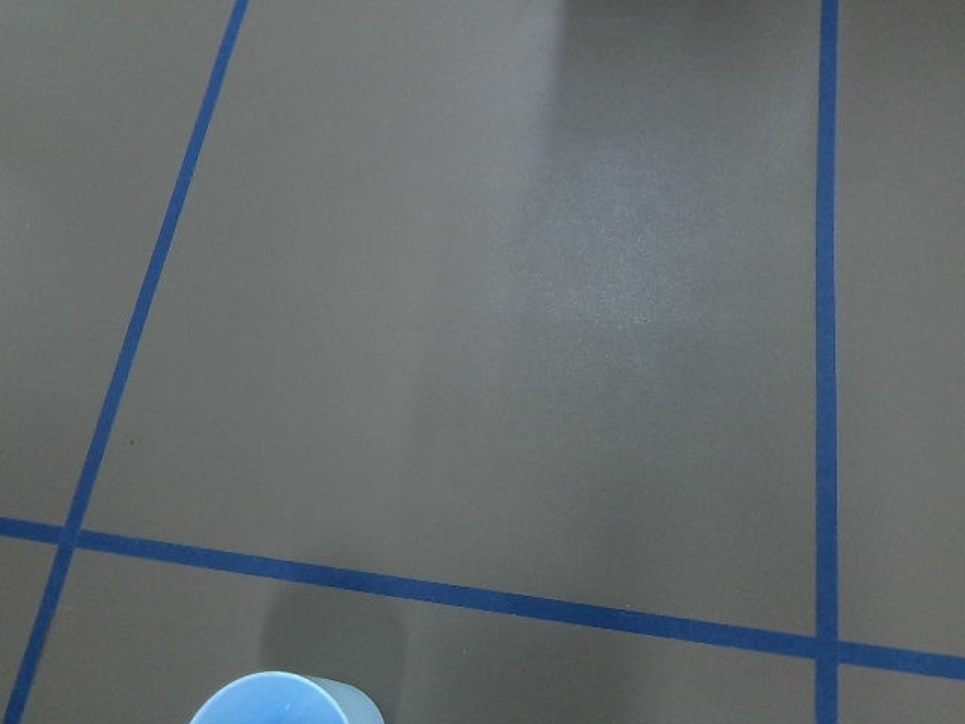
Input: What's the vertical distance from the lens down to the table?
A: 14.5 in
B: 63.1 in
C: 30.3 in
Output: A
